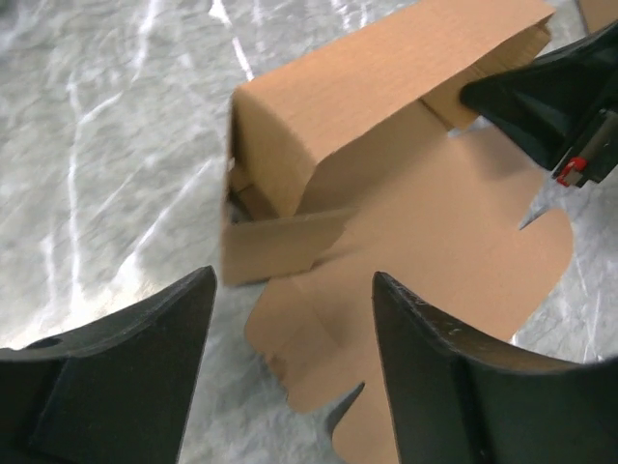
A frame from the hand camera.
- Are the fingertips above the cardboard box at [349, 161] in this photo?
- no
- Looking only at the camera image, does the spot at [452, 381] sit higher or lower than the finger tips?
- lower
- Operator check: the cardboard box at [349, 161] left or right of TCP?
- right
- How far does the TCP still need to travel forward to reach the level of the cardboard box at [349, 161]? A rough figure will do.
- 12 centimeters
